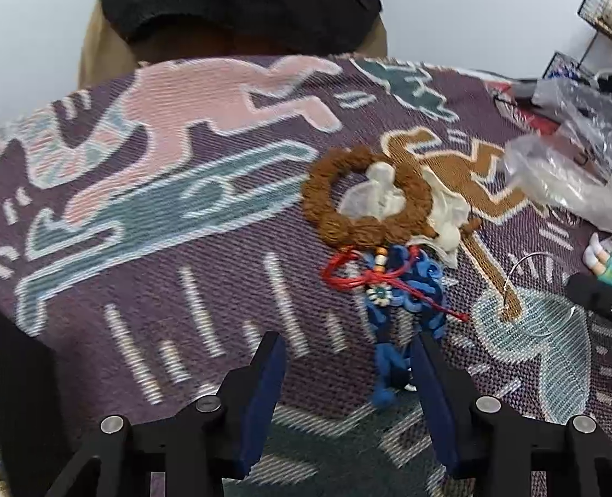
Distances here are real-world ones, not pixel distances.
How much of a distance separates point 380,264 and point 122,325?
0.14 m

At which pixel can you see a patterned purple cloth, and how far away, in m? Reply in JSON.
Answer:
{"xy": [179, 255], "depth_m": 0.184}

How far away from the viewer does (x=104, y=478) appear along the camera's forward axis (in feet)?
0.15

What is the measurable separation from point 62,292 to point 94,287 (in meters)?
0.02

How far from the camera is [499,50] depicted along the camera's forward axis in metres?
0.68

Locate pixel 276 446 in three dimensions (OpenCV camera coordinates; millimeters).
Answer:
(-15, 89, 133)

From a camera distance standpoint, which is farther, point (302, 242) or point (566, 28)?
point (566, 28)

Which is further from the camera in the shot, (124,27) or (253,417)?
(124,27)

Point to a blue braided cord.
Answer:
(398, 310)

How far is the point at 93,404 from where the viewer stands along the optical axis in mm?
129

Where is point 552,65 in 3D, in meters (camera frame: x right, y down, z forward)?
(0.472, -0.369, 0.458)

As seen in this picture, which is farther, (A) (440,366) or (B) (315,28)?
(B) (315,28)

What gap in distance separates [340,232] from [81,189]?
18.7cm

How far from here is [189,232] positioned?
0.19 meters

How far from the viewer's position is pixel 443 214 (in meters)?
0.21

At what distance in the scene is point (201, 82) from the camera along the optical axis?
0.27 meters

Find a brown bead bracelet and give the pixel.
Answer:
(360,195)

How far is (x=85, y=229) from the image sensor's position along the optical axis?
0.18m

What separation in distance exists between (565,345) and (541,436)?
0.570 feet

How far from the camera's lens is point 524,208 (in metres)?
0.25
